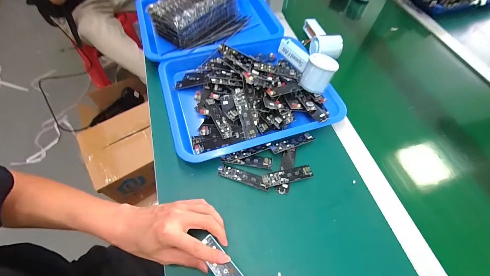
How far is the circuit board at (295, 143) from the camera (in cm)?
40.2
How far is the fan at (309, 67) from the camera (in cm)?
45.1
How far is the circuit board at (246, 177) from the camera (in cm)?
37.2
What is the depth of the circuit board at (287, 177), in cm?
37.2
